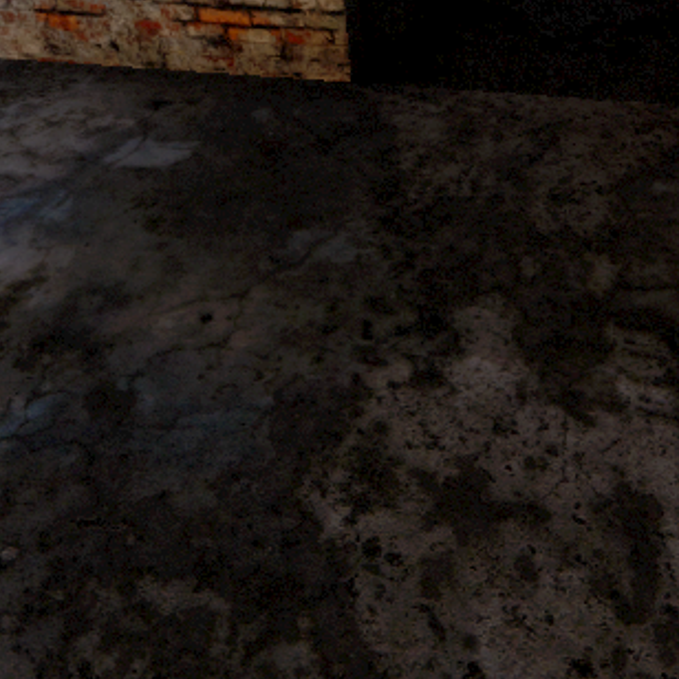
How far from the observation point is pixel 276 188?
315cm

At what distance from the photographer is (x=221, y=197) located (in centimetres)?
313

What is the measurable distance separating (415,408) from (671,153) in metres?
2.02

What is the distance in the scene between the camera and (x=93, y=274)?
2.78m

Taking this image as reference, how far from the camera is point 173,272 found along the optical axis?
2.75 m

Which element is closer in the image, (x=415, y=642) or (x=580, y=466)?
(x=415, y=642)

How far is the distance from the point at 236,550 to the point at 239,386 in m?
0.55

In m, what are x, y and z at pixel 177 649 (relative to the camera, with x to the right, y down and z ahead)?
(-0.32, 0.65, 1.70)

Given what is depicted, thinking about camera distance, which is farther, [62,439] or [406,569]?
[62,439]

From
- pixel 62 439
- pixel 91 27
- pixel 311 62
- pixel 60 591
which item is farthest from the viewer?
pixel 91 27

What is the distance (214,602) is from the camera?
1768 millimetres

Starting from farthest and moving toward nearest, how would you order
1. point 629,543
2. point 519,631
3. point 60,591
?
point 60,591 > point 629,543 > point 519,631

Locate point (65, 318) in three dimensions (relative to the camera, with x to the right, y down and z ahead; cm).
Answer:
(-90, -9, 261)

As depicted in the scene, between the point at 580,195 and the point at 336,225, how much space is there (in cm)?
107

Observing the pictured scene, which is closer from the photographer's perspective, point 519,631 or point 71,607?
point 519,631

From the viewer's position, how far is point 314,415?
84.5 inches

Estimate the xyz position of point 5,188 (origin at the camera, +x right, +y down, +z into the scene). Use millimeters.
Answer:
(-1430, -691, 3340)

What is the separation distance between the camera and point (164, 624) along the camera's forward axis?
1749 mm

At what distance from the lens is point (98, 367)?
240 centimetres

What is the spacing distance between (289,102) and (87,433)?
231cm

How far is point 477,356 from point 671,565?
84cm

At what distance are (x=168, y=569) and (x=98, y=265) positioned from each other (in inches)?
54.0

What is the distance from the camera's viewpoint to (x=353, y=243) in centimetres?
278
